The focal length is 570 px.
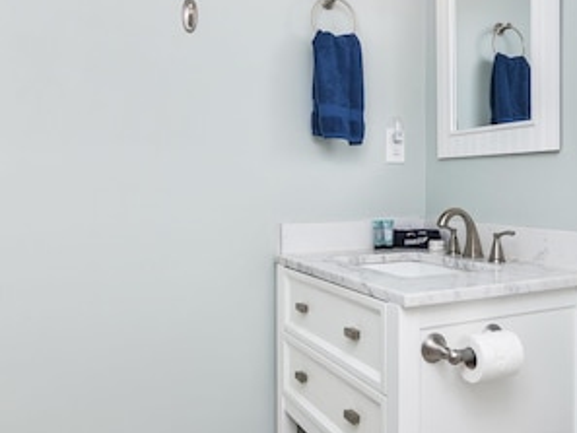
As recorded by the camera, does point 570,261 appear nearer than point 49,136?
Yes

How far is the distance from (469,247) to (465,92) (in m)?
0.51

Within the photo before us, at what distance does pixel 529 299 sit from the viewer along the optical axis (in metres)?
1.22

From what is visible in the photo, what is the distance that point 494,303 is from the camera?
119cm

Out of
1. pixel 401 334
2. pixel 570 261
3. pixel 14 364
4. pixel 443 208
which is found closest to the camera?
pixel 401 334

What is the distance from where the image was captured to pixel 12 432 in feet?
5.37

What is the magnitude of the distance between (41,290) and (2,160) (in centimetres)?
35

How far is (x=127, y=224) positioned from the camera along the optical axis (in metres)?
1.72

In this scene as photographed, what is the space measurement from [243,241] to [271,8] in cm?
74

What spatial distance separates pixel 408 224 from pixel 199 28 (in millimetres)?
933

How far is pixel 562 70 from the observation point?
1418mm

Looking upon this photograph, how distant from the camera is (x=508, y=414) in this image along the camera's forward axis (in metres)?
1.20

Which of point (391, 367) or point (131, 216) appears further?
point (131, 216)

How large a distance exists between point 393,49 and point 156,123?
847 mm

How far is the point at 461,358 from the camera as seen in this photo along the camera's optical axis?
1103mm

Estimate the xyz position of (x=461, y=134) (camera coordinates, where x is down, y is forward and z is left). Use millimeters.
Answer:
(-268, 1816, -571)

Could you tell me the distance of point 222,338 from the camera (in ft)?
5.95

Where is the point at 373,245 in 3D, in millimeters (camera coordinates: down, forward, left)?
(100, 1924, -298)

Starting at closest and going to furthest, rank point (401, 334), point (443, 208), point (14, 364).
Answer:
1. point (401, 334)
2. point (14, 364)
3. point (443, 208)

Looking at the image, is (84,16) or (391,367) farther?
(84,16)

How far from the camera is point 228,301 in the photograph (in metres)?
1.82

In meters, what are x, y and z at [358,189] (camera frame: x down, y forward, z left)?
(-0.09, 1.96, -0.25)

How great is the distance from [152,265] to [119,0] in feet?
2.43
